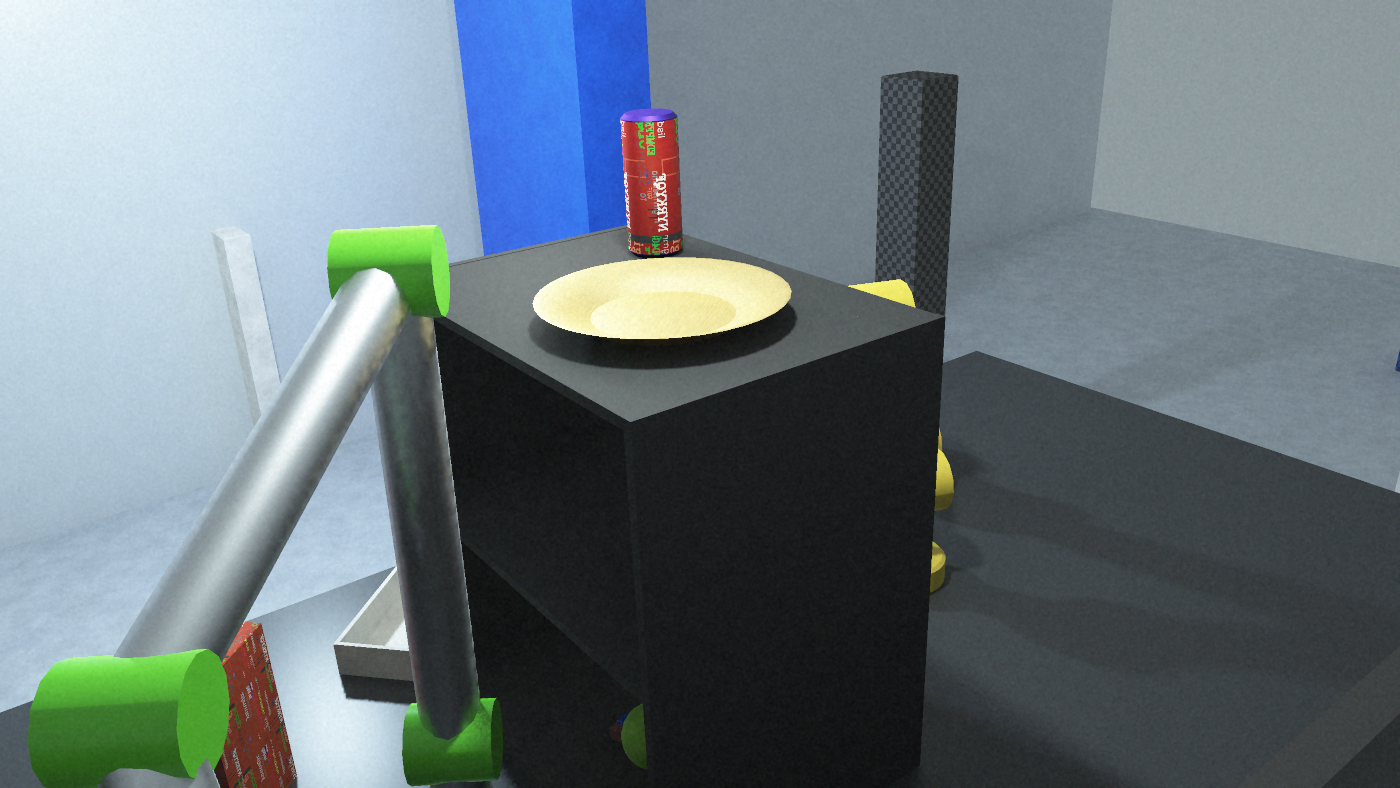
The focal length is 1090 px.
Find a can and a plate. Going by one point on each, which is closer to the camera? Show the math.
Can: pixel (652, 182), depth ≈ 101.1 cm
Plate: pixel (662, 299), depth ≈ 91.6 cm
Compare the depths: 91.6 < 101.1
Answer: plate
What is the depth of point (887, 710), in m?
0.981
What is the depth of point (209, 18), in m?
2.771
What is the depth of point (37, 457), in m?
2.816
